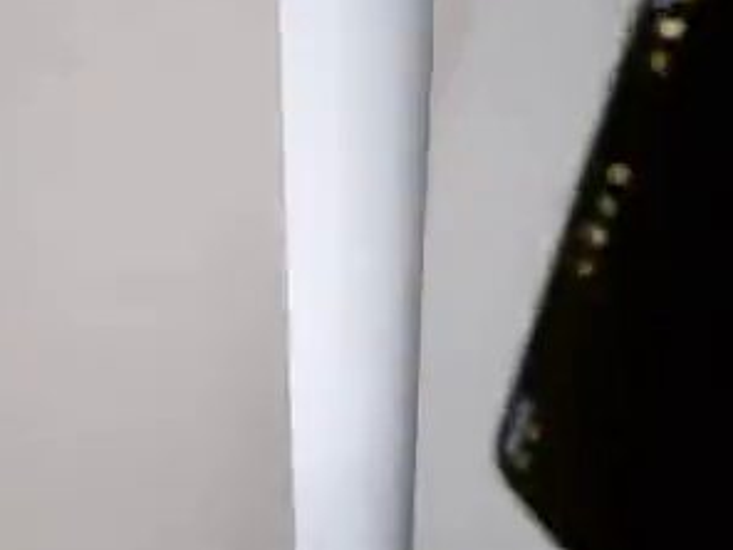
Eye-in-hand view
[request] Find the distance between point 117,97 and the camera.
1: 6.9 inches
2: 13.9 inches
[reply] 2
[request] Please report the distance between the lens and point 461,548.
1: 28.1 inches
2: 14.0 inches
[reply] 2
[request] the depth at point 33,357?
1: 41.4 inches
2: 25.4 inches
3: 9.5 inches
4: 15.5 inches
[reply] 4
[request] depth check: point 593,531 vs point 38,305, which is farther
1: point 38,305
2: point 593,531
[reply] 1
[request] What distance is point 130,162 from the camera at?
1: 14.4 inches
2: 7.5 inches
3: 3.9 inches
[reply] 1
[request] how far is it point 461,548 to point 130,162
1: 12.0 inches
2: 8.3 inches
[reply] 2
